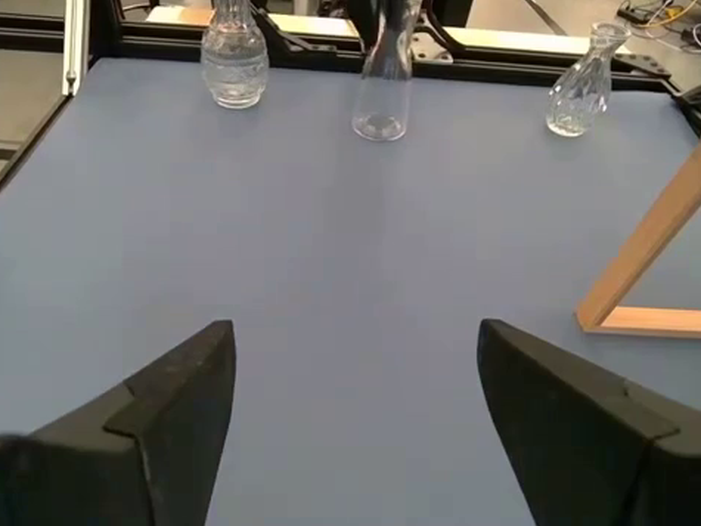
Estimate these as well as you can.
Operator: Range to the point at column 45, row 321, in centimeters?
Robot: 31.0cm
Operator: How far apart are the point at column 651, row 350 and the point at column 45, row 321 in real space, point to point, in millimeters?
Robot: 429mm
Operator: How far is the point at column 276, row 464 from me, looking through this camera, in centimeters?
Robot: 26.9cm
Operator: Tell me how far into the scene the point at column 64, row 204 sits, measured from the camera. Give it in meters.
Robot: 0.390m
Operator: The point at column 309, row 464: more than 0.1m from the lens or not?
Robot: yes
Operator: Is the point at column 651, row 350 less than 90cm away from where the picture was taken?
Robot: yes
